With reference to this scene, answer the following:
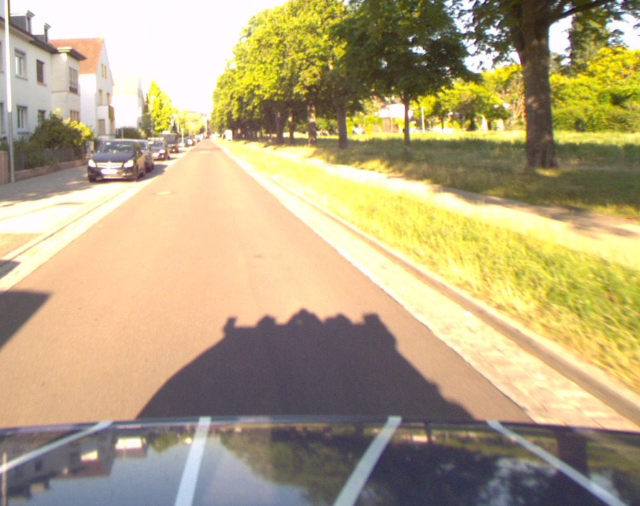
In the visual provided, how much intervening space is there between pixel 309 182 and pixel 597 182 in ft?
23.4

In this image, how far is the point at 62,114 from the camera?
33.3 metres

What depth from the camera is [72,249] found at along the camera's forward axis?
833 cm

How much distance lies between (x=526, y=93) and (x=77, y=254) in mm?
11472

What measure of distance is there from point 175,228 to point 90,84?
43.1 meters

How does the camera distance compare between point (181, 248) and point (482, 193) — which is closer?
point (181, 248)

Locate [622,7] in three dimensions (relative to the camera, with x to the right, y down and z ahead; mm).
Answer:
(7046, -5940, 14263)

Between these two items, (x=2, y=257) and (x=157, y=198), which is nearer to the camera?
(x=2, y=257)

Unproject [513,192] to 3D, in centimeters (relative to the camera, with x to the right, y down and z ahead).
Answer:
(387, -137, 1286)

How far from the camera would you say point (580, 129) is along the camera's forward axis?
51.7 meters

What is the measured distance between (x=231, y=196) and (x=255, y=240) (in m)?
6.35

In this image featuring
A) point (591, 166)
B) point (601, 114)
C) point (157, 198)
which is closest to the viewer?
point (157, 198)

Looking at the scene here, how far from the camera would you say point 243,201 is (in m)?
13.9

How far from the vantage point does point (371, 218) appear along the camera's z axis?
10071 millimetres

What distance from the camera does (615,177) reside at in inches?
569

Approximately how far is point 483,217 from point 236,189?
8.44 metres

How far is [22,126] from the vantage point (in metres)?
27.8

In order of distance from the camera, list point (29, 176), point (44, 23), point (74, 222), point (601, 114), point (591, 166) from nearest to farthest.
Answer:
point (74, 222)
point (591, 166)
point (29, 176)
point (44, 23)
point (601, 114)

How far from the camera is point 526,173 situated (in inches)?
609

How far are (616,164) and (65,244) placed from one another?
54.7 feet

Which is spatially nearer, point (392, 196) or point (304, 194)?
point (392, 196)

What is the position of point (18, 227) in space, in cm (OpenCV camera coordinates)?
(-575, -39, 989)

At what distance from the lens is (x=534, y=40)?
544 inches
